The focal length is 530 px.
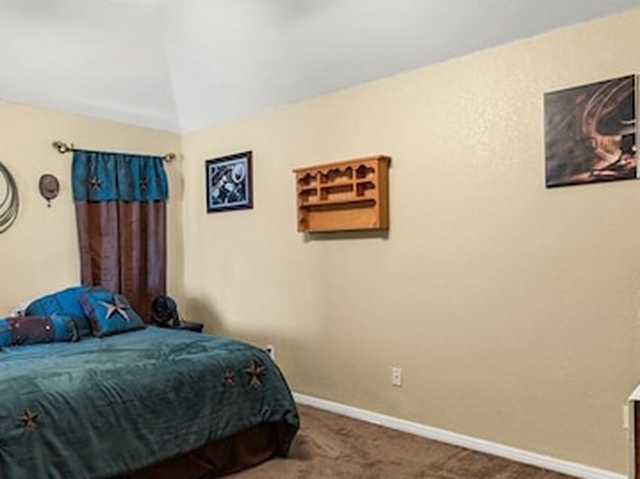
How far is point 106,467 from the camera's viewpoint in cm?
220

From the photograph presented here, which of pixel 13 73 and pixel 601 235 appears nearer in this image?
pixel 601 235

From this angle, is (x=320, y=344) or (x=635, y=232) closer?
(x=635, y=232)

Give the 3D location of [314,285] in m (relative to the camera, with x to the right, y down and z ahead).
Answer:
(-0.06, 0.36, 4.10)

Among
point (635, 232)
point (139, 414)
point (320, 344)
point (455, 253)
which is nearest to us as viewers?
point (139, 414)

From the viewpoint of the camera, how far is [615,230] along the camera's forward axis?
9.68ft

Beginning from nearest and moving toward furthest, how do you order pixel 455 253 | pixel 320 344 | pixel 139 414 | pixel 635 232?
pixel 139 414 < pixel 635 232 < pixel 455 253 < pixel 320 344

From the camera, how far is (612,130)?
2954mm

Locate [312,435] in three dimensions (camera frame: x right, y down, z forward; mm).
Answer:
(-63, 1280, 3460)

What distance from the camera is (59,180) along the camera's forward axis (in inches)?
160

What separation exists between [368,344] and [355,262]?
583mm

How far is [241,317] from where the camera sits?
4.59m

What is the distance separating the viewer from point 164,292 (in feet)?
15.4

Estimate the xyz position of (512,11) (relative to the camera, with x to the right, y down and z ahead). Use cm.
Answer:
(98, -120, 307)

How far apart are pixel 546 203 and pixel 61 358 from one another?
2.73 m

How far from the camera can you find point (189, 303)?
197 inches

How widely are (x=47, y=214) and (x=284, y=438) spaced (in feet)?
8.45

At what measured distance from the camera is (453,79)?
3453 millimetres

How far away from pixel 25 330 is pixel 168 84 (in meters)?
2.33

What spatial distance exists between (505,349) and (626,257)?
786 millimetres

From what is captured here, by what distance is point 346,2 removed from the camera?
3.24m

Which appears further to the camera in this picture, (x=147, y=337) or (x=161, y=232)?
(x=161, y=232)

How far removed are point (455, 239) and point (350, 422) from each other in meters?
1.45
